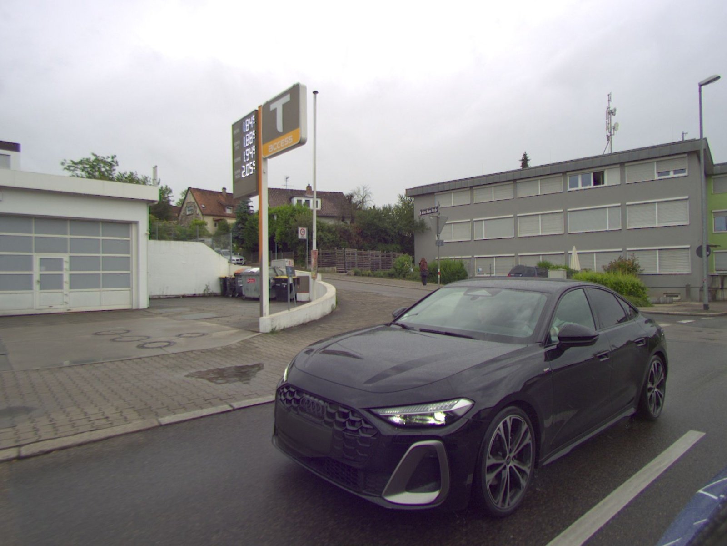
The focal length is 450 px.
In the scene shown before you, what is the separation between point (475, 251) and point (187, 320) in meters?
32.2

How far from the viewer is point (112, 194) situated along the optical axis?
15714 mm

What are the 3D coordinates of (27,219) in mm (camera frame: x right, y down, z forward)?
(-11175, -1711, 14679)

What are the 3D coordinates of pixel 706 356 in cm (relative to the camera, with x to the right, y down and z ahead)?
(634, 148, 854)

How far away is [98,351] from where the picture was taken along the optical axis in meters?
7.92

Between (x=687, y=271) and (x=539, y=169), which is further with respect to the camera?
(x=539, y=169)

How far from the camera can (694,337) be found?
35.7ft

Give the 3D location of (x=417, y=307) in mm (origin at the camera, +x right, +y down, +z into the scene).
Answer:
(550, 338, 4636)

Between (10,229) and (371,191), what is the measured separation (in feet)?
116

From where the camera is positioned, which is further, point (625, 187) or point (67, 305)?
point (625, 187)

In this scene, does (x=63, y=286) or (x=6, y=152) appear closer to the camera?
(x=63, y=286)

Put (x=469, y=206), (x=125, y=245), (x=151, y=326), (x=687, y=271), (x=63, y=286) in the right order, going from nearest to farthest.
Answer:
(x=151, y=326) < (x=63, y=286) < (x=125, y=245) < (x=687, y=271) < (x=469, y=206)

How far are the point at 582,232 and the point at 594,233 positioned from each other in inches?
30.5

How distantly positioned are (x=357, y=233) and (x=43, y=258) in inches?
1159

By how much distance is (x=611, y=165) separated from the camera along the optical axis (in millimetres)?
33909

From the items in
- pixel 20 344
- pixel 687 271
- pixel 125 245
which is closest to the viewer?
pixel 20 344

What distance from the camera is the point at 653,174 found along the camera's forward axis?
32319mm

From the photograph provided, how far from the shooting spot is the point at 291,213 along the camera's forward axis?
37480 millimetres

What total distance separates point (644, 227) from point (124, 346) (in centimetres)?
3477

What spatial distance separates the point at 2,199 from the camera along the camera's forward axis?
14.0m

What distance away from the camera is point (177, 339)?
9.13 metres

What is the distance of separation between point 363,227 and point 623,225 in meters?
21.2

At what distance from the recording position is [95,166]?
55028mm
